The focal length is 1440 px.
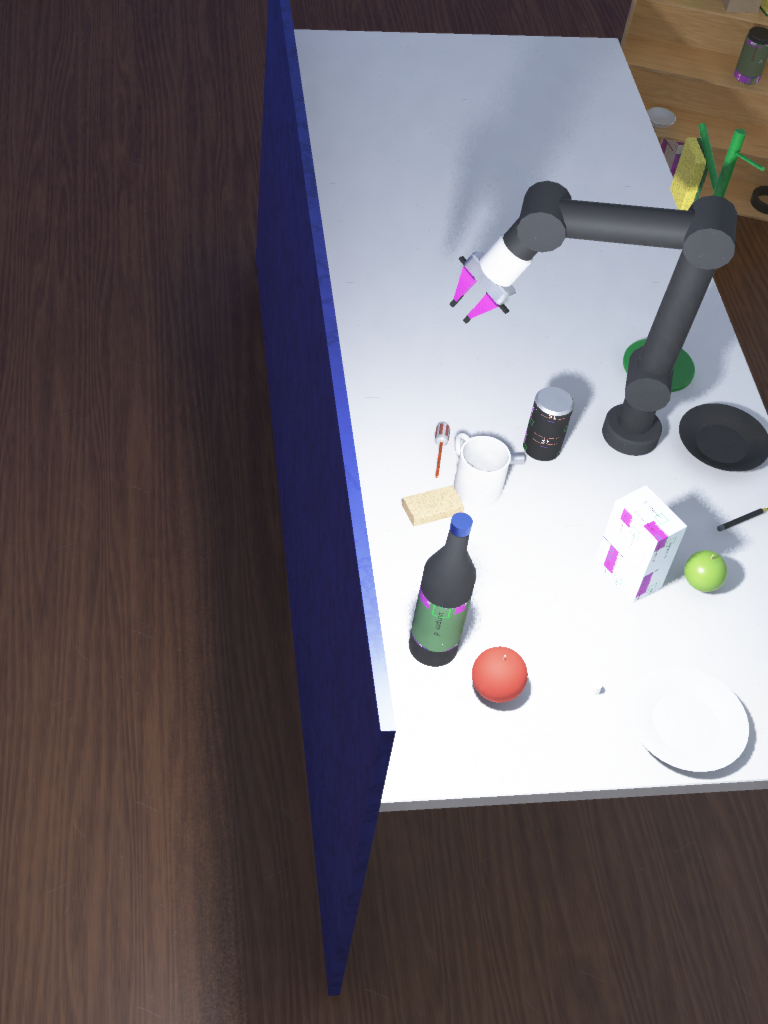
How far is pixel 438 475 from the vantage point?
94.42 inches

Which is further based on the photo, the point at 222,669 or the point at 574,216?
the point at 222,669

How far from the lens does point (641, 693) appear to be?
2156 mm

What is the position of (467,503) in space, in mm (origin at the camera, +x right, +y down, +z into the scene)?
(139, -14, 2381)

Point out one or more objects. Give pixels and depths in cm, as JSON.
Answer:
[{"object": "bottle", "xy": [444, 597], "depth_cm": 203.2}, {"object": "plate", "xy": [688, 719], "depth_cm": 214.7}]

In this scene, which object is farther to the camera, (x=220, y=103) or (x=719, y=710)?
(x=220, y=103)

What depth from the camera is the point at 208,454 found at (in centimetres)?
329.4

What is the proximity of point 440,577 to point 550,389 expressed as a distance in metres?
0.526

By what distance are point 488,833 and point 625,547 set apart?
777mm

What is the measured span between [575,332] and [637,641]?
0.700 metres

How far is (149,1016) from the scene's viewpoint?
8.059ft

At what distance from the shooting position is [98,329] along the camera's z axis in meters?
3.519

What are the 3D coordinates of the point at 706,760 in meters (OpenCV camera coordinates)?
(0.471, 0.363, 2.095)

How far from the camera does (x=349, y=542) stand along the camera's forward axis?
2.091 m

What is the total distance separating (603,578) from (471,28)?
2.803 meters

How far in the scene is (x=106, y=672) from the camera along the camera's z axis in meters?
2.890

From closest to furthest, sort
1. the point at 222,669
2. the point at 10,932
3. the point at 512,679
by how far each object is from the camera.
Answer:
the point at 512,679 → the point at 10,932 → the point at 222,669

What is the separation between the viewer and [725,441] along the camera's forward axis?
2534 millimetres
